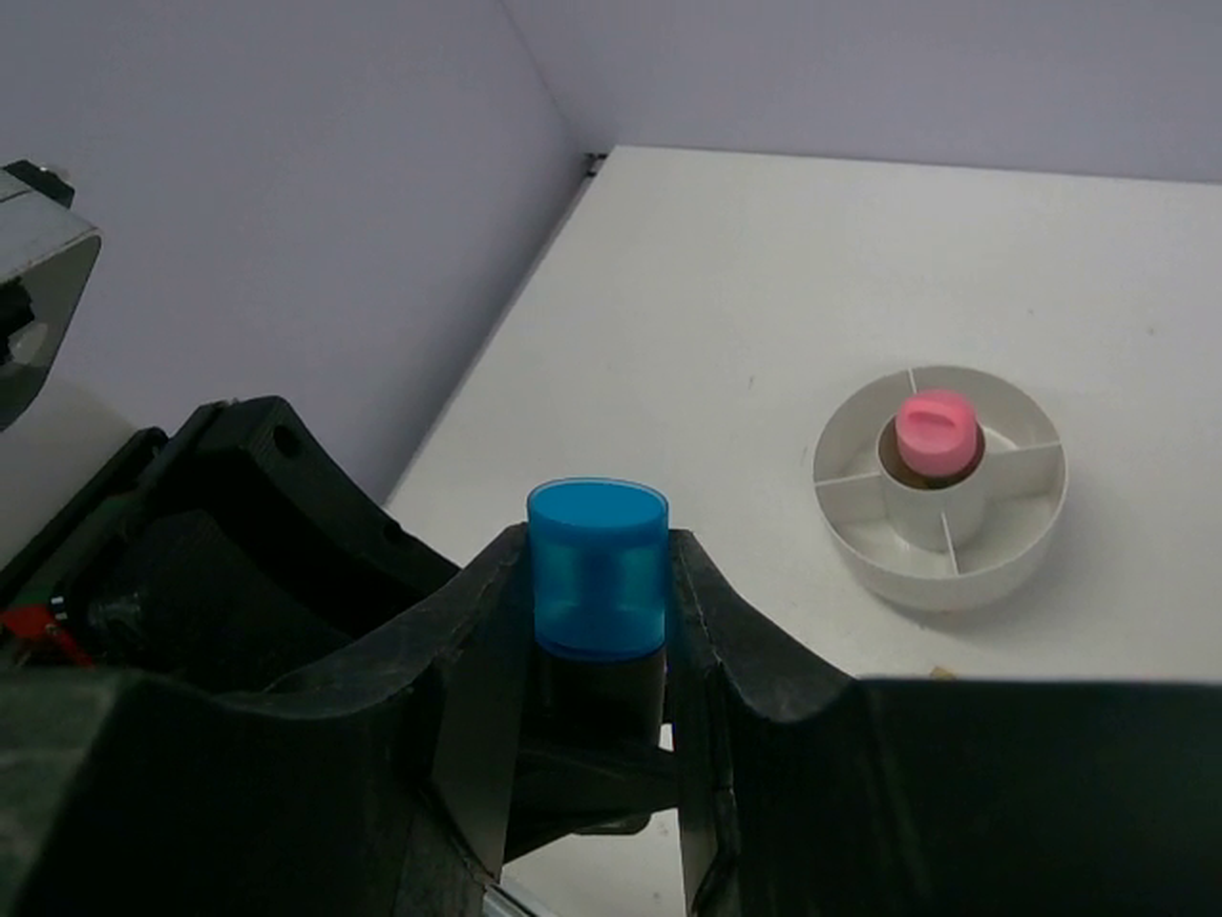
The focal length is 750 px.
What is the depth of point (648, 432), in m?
0.671
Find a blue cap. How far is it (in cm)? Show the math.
Pixel: (600, 533)
Endpoints: (598, 480), (598, 660)
Apparent size = 660 - 480 = 180 px
Physical size ≈ 3.4 cm
Distance = focal length · physical size / apparent size = 750 · 3.4 / 180 = 14.2 cm
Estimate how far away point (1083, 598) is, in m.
0.480
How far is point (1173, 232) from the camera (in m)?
0.575
